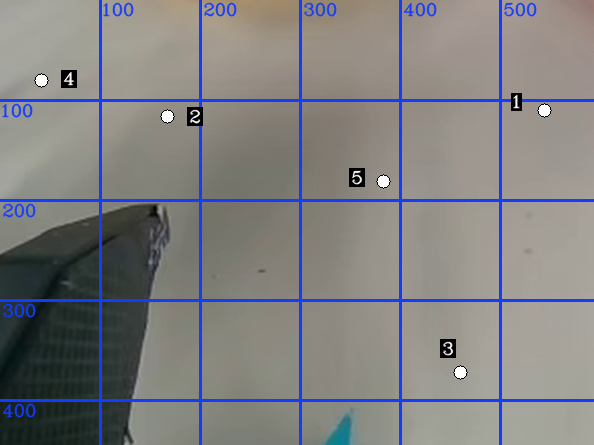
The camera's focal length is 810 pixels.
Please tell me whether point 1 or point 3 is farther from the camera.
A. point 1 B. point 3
A
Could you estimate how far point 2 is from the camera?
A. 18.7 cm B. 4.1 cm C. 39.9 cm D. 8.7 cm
C
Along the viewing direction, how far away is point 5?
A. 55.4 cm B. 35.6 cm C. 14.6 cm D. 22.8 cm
B
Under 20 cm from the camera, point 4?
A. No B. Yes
A
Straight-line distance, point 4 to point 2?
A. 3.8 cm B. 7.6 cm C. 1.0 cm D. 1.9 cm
B
